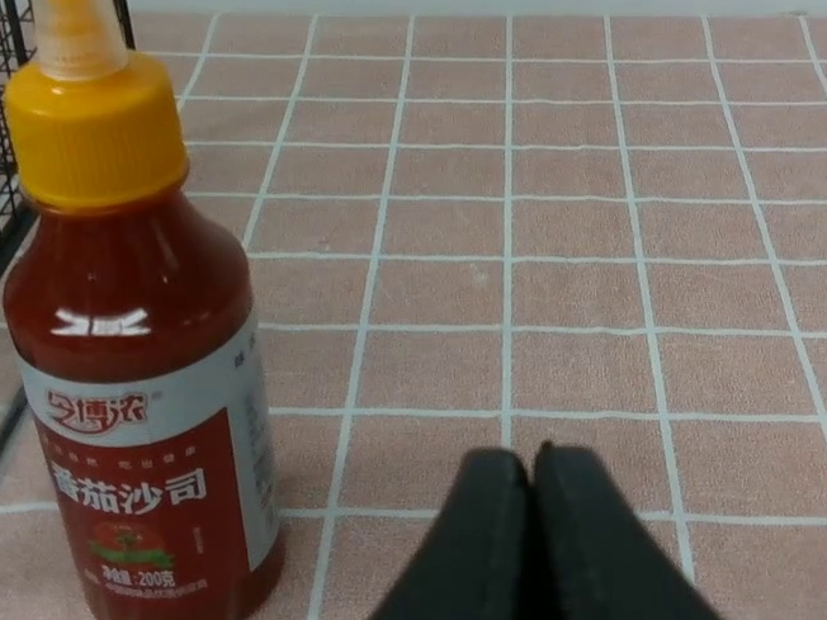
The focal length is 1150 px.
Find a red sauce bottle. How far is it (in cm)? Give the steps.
Pixel: (130, 282)
Opposite edges: (6, 315), (242, 249)
Size in pixels = sqrt((242 - 6)**2 + (315 - 249)**2) = 245 px
Actual size ~ 4.8 cm
Depth = focal length * actual size / size in pixels = 1150 * 4.8 / 245 = 22.5 cm
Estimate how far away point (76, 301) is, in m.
0.225
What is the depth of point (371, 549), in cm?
30.9
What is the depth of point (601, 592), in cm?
8.5
